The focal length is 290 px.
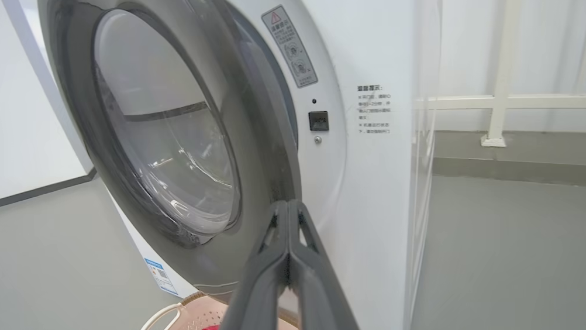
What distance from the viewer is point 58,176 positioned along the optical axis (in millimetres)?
1634

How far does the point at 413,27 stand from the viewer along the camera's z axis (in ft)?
0.804

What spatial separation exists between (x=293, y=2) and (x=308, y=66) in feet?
0.200

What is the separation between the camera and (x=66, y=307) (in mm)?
769

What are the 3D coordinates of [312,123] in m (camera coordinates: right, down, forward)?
(0.022, -0.047, 0.336)

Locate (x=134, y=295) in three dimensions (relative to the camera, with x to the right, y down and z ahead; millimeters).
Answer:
(-461, 379, 778)

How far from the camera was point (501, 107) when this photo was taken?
3.429 feet

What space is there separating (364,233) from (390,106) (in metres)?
0.156

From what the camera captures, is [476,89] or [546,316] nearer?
[546,316]

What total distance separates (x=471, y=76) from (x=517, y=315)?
857 millimetres

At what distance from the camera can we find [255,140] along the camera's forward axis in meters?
0.199

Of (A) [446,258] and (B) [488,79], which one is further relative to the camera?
(B) [488,79]

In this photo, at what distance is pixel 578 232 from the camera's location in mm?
754

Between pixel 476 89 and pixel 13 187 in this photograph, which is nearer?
pixel 476 89

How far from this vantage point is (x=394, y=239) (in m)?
0.334

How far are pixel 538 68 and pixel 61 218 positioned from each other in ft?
6.794

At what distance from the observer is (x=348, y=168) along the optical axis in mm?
320

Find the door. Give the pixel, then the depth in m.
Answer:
(255,127), 0.195 m
